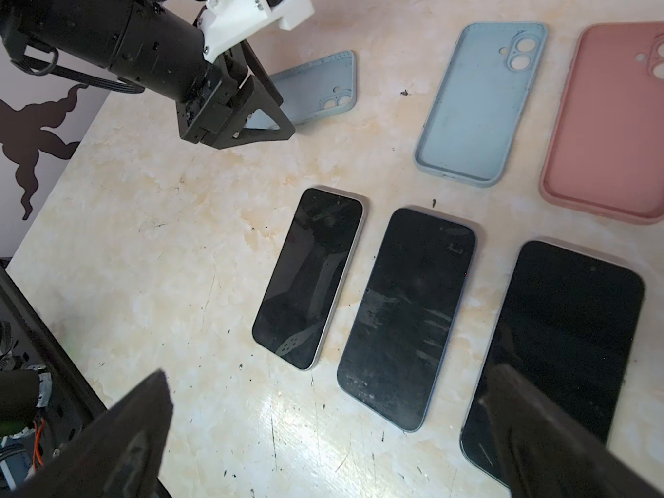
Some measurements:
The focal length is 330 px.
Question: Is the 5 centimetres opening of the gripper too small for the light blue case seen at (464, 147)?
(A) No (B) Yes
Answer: B

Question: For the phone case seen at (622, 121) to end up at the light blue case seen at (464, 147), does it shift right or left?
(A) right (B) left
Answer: B

